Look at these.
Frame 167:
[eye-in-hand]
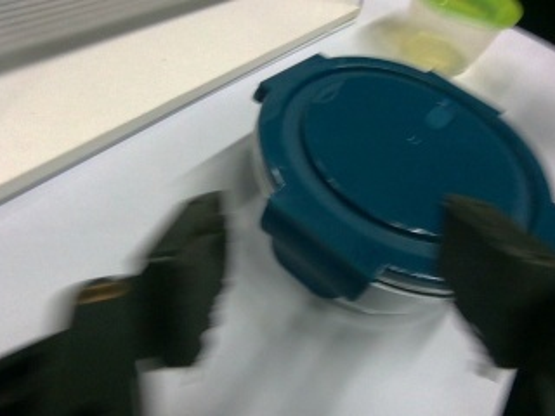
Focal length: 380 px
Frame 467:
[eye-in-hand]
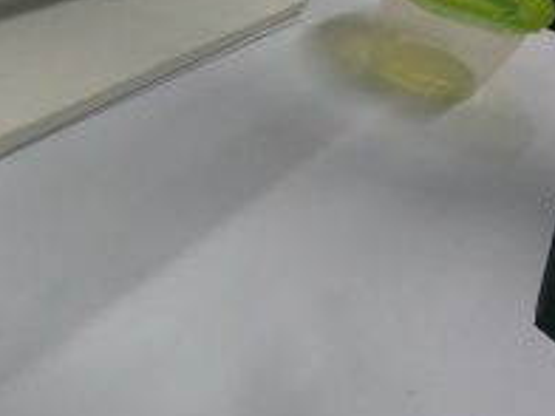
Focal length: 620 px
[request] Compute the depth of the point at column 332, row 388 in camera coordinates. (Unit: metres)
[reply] 0.220 metres.
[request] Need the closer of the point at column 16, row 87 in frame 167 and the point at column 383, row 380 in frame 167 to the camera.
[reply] The point at column 383, row 380 in frame 167.
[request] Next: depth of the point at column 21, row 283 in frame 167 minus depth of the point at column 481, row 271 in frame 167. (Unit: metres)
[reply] 0.100 metres.
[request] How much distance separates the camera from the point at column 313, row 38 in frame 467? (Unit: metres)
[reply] 0.412 metres.
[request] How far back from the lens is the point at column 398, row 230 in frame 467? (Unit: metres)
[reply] 0.292 metres.
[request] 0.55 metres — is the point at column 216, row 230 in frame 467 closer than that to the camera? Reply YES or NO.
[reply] YES.
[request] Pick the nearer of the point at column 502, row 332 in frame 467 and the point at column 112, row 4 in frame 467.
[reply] The point at column 502, row 332 in frame 467.
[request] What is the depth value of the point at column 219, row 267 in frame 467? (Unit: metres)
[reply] 0.244 metres.
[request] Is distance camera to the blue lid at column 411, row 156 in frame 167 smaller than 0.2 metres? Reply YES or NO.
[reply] YES.
